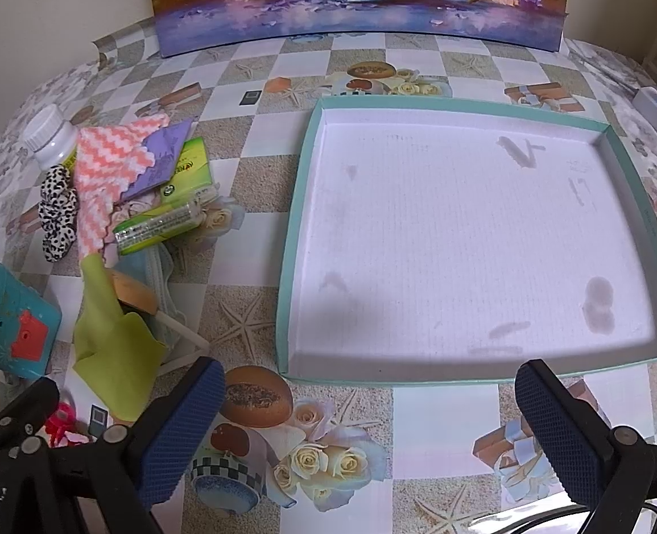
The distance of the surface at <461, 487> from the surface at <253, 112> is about 14 inches.
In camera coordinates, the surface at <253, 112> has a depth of 13 inches.
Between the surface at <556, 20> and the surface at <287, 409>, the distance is 22 inches.
